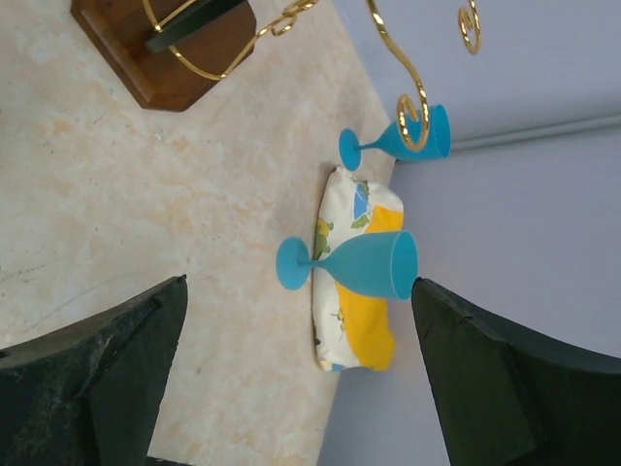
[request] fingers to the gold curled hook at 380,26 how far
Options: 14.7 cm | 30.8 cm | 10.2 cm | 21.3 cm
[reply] 14.7 cm
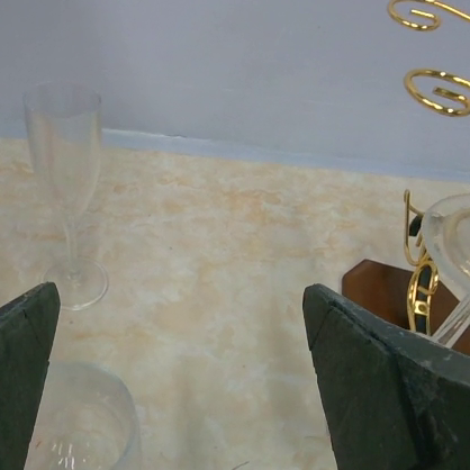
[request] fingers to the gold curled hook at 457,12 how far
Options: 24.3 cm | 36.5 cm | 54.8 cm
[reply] 36.5 cm
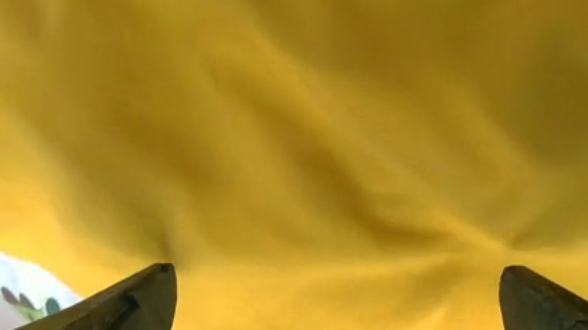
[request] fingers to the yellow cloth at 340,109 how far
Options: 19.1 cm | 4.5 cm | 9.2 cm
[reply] 4.5 cm
